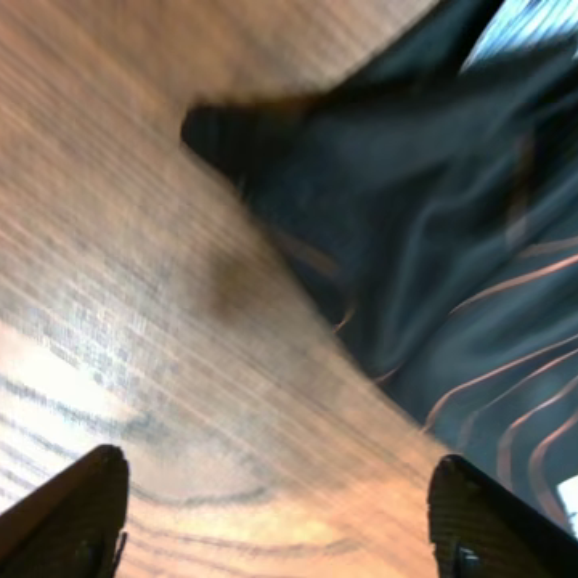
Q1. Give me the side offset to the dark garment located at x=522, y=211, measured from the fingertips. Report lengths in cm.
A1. Roughly 5.7 cm to the right for the dark garment located at x=522, y=211.

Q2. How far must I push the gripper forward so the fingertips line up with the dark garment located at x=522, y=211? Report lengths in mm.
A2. That'd be 46 mm.

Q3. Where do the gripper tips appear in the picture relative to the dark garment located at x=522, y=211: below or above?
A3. In the picture, the gripper tips are below the dark garment located at x=522, y=211.

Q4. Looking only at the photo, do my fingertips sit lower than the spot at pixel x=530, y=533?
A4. No.

